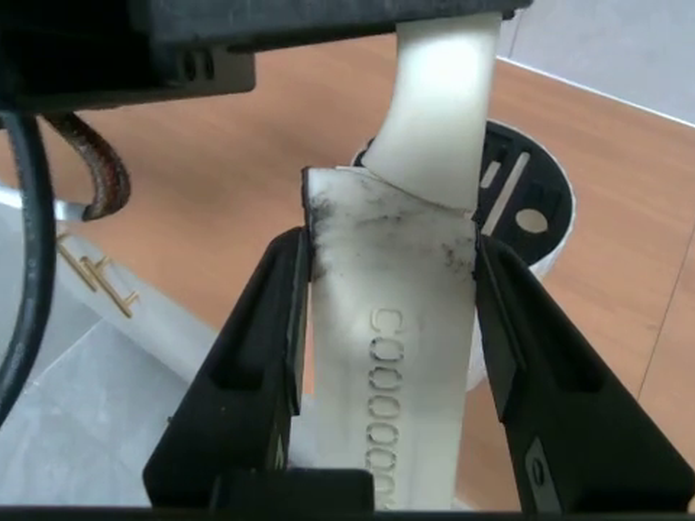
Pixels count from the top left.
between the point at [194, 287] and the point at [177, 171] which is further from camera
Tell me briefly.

The point at [177, 171], by depth.

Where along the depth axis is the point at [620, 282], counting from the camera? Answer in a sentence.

The depth is 19.7 inches.

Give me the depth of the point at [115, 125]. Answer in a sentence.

The point at [115, 125] sits about 26.8 inches away.

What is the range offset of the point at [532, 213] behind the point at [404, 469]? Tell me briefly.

Roughly 6.4 inches farther from the camera.

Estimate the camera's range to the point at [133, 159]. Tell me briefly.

24.8 inches from the camera.

